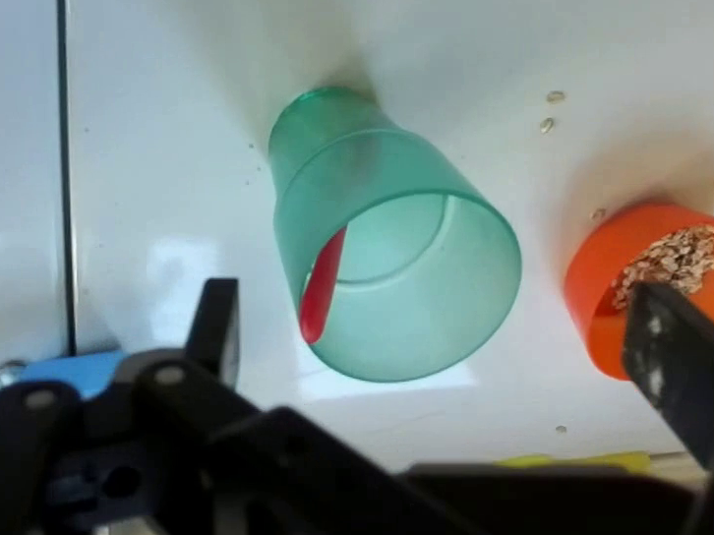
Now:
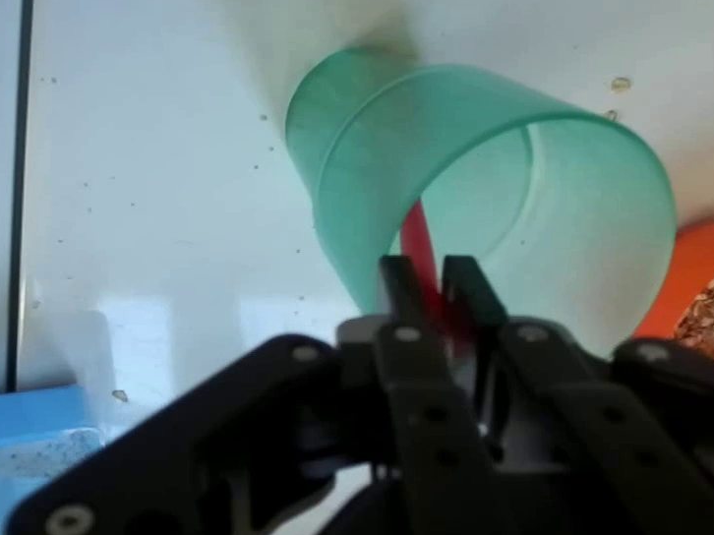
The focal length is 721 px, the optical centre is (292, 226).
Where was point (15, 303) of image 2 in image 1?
[70, 291]
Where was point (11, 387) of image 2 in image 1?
[72, 352]
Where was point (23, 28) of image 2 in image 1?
[60, 94]
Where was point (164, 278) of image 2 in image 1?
[182, 268]
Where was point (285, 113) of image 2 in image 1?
[267, 141]
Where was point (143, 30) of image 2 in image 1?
[150, 89]
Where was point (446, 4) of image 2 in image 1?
[394, 47]
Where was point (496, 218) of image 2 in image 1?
[422, 230]
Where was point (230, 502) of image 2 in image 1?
on the gripper
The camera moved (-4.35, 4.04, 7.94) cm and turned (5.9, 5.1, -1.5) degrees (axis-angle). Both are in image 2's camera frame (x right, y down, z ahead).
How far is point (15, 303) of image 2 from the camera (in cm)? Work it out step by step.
Same point in image 1: (70, 291)
Lens distortion: small
Without the rotation = (70, 291) rotated by (-5.9, -5.1, 1.5) degrees = (-9, 363)
Disparity in y = 363 - 303 = 60 px
Pixels from centre = 363 - 226 = 137 px
Depth = (focal length * move down - pixels from centre * move ahead) / disparity = (721 * 4.04 - 137 * 7.94) / 60 = (2912.84 - 1087.78) / 60 = 1825.06 / 60 = 30.4 cm
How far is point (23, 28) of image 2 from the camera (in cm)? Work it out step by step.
Same point in image 1: (60, 94)
Lens distortion: small
Without the rotation = (60, 94) rotated by (-5.9, -5.1, 1.5) degrees = (-7, 160)
Disparity in y = 160 - 28 = 132 px
Pixels from centre = 160 - 226 = -66 px
Depth = (focal length * move down - pixels from centre * move ahead) / disparity = (721 * 4.04 - (-66) * 7.94) / 132 = (2912.84 - (-524.04)) / 132 = 3436.88 / 132 = 26.0 cm
